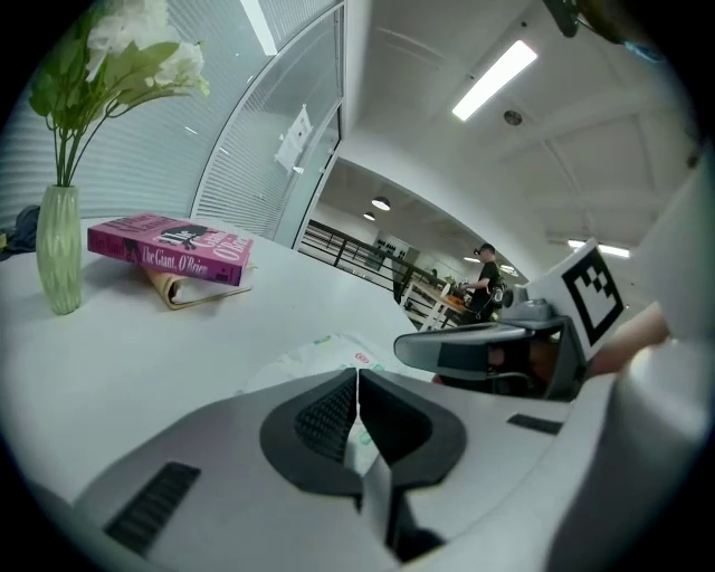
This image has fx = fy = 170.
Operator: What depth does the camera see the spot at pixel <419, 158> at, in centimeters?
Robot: 234.8
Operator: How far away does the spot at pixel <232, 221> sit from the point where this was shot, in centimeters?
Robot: 88.4
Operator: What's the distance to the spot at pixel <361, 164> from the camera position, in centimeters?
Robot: 238.1
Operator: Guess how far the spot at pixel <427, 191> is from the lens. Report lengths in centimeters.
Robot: 253.3
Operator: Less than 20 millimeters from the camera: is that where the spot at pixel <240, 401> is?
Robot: no
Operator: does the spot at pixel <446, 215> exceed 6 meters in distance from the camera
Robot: no
